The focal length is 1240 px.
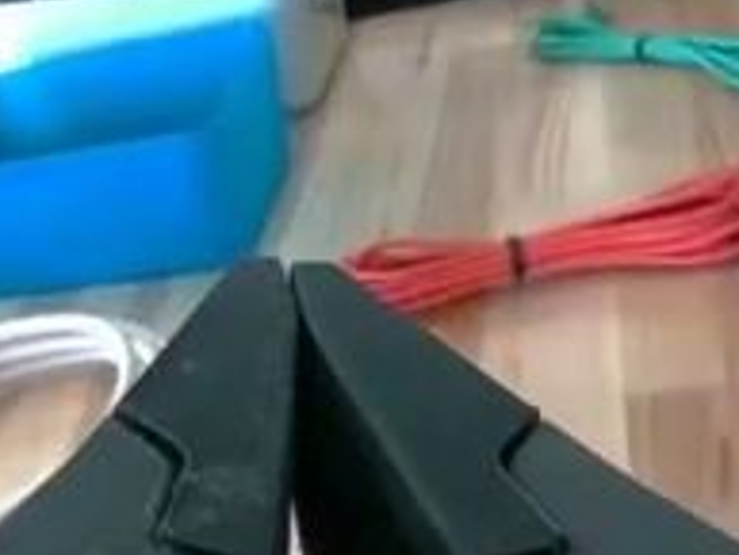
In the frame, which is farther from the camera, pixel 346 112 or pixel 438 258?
pixel 346 112

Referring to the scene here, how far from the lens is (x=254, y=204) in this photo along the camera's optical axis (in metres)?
0.543

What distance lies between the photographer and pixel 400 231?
52.5 centimetres

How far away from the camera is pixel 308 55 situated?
66.2cm

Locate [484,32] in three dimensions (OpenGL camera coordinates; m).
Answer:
(0.063, 0.138, -0.702)

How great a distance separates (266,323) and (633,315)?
0.357 m

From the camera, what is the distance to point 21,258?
21.32 inches

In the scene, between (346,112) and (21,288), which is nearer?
(21,288)

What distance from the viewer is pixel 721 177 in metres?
0.470

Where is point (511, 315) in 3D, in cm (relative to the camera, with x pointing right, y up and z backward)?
(4.8, -1.2, -45.4)

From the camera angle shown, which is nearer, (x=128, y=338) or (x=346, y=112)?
(x=128, y=338)

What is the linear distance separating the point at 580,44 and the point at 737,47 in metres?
0.084

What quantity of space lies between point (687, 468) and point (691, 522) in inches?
12.28

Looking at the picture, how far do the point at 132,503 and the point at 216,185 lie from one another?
45.3 cm

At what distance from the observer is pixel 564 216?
0.502m

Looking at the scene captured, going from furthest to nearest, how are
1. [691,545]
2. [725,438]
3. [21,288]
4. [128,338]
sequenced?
[21,288] → [128,338] → [725,438] → [691,545]

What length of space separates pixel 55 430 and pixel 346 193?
0.583ft

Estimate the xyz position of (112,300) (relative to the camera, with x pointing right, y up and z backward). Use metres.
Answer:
(-0.112, -0.010, -0.534)

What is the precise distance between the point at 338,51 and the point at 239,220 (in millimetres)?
217

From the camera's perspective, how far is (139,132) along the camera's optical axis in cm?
64.3

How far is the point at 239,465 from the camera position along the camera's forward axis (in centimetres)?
7.1

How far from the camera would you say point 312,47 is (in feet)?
2.192

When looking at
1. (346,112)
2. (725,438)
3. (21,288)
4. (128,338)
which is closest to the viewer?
(725,438)
